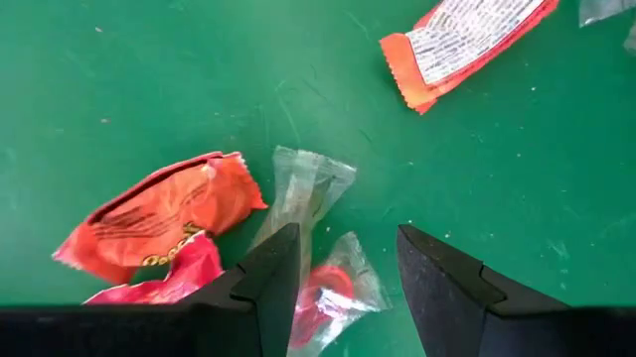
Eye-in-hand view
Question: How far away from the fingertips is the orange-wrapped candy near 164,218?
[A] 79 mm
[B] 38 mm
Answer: A

